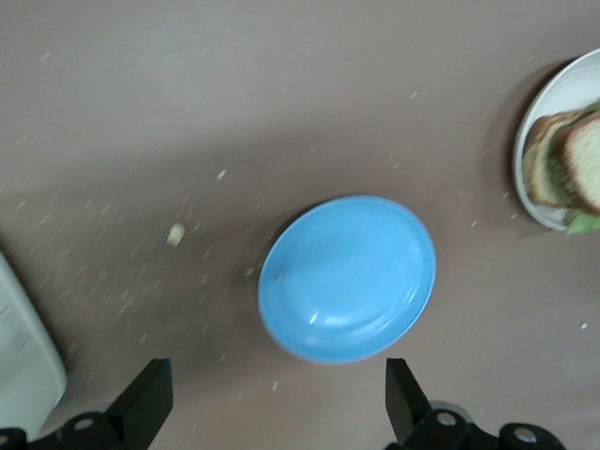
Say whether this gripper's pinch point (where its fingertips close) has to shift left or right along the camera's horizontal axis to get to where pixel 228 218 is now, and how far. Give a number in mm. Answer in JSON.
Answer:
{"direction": "left", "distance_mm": 65}

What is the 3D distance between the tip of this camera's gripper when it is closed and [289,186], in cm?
22.9

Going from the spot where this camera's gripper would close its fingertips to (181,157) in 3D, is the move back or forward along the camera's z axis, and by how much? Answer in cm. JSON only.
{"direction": "forward", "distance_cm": 17.3}

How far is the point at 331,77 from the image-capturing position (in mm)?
341

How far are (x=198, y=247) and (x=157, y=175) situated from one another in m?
0.081

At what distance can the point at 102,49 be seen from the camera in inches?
11.68

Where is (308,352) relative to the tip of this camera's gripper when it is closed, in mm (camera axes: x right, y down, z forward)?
(17, 79, 251)

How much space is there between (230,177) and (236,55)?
10.9cm

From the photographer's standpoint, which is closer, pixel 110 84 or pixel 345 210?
pixel 110 84

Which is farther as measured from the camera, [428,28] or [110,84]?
[428,28]

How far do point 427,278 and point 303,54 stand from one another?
0.274 metres

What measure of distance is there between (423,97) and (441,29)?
63 millimetres

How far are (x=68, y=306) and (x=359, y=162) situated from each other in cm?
32.7

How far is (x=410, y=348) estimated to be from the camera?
0.471 m

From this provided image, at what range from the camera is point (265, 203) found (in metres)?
0.368

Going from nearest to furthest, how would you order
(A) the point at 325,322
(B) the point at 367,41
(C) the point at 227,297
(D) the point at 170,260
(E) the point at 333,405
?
(B) the point at 367,41, (D) the point at 170,260, (C) the point at 227,297, (A) the point at 325,322, (E) the point at 333,405

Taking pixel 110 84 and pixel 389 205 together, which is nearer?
pixel 110 84

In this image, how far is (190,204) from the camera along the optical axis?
35.3 cm

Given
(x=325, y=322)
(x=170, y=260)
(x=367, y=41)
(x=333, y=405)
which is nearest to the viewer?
(x=367, y=41)

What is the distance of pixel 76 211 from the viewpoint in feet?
1.093

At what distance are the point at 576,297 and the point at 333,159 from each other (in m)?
0.411

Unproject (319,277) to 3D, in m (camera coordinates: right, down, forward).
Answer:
(0.018, 0.053, 0.404)

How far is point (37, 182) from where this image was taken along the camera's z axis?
31.8cm

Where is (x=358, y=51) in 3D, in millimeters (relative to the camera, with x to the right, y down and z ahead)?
(52, -167, 338)

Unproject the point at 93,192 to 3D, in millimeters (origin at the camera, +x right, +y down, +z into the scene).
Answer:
(-193, -33, 331)

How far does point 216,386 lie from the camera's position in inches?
16.87

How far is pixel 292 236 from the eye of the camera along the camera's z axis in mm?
375
